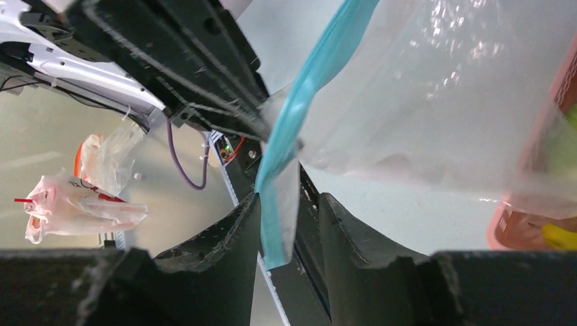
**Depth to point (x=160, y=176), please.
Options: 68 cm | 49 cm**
68 cm

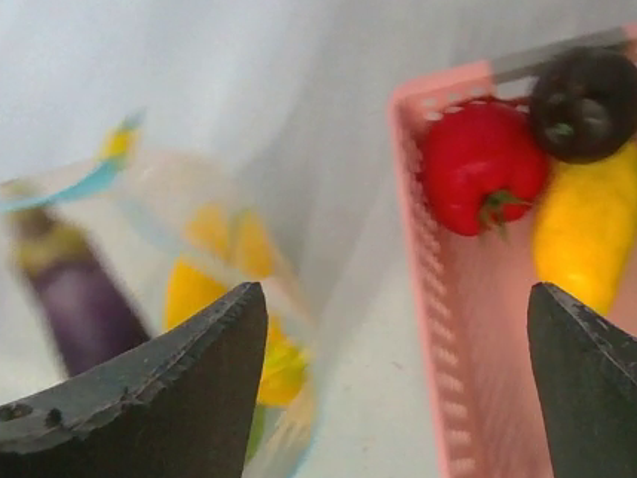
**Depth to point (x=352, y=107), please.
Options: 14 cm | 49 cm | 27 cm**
49 cm

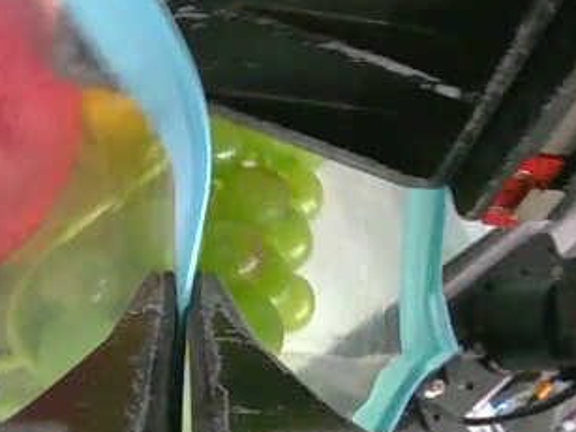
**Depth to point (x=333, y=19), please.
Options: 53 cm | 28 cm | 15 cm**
15 cm

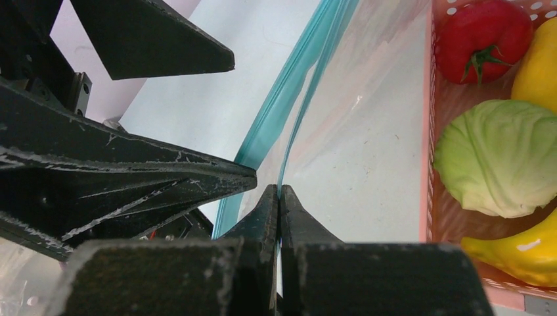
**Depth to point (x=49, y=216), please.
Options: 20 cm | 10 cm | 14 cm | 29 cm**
10 cm

